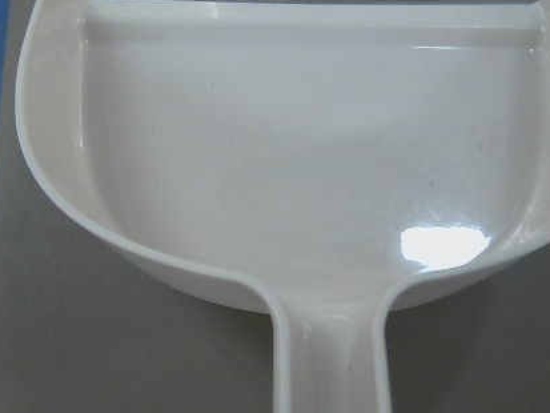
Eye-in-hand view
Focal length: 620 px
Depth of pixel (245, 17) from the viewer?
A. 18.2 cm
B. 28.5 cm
B
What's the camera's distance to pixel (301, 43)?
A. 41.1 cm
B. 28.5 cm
B
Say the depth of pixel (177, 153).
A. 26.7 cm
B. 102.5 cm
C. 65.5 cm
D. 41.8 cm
A
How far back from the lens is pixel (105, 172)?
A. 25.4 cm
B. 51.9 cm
A
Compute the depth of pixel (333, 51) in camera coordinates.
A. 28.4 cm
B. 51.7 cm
A
